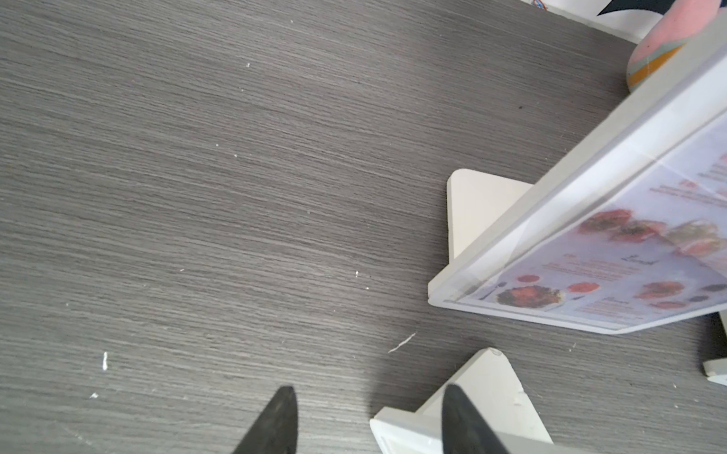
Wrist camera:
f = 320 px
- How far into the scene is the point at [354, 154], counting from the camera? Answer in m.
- Maybe 0.252m.
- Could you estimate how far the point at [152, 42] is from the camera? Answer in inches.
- Looks like 9.5in.
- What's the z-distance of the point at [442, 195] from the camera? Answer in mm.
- It's 258mm away.
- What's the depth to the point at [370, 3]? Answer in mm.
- 291mm, roughly.
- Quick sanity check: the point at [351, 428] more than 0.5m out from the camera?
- no
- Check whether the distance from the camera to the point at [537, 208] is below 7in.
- yes
